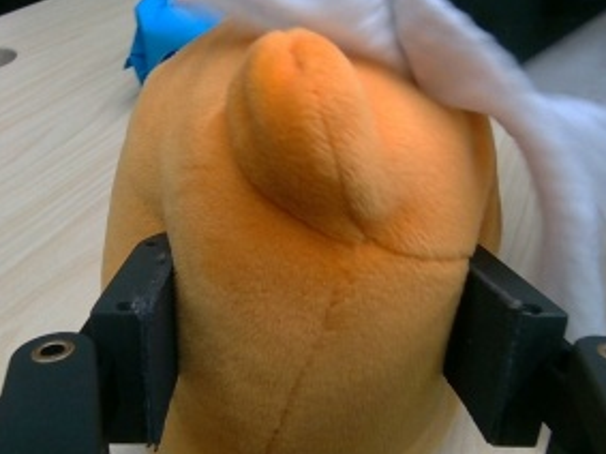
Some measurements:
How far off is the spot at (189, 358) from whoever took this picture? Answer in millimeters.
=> 82 millimeters.
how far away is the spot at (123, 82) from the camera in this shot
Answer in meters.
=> 0.354 meters.
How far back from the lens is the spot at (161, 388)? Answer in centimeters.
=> 7.5 centimeters.
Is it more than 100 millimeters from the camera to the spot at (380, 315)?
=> No.
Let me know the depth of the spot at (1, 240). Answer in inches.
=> 8.8 inches.
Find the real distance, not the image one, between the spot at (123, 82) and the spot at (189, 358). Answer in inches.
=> 12.9 inches.
